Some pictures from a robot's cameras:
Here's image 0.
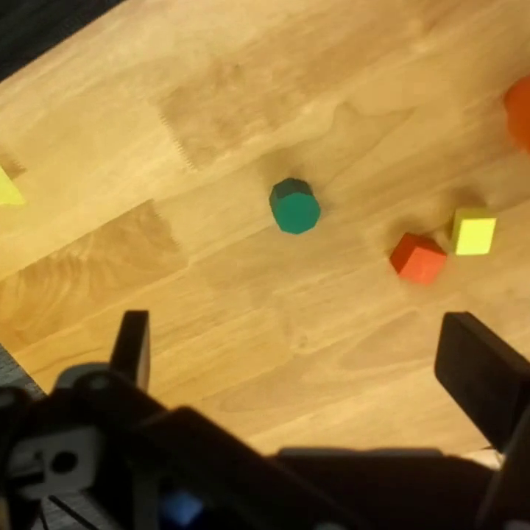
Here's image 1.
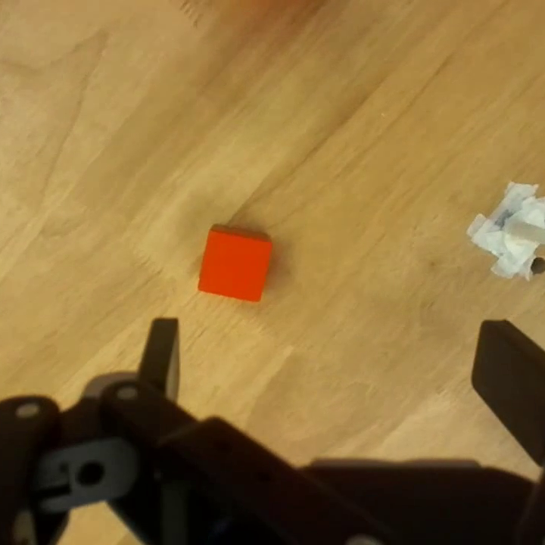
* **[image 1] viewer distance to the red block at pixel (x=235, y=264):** 28 cm
